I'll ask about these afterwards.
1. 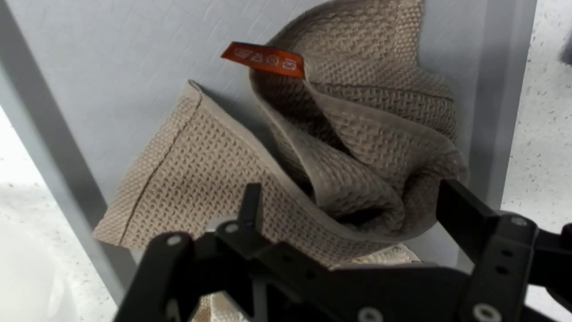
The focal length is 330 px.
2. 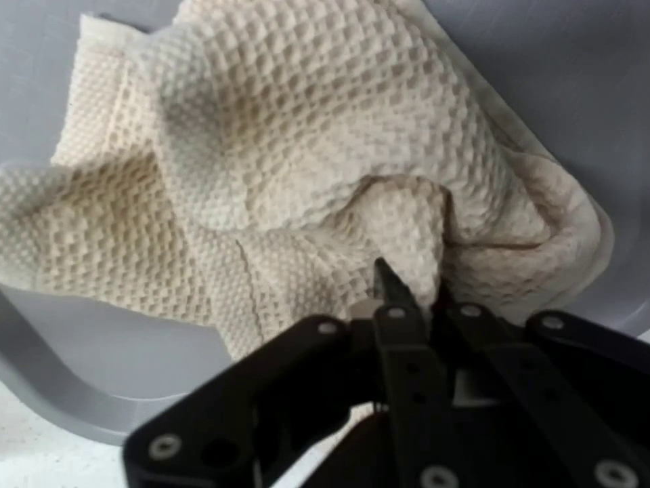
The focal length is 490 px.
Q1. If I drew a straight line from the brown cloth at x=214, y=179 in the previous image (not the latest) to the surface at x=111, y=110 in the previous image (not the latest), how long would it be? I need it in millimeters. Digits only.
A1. 79

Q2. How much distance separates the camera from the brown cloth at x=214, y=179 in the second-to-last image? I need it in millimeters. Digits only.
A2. 193

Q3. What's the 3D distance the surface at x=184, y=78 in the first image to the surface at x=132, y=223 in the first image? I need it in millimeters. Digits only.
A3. 97

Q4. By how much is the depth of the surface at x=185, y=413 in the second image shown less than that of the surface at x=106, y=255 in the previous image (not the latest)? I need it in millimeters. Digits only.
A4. 146

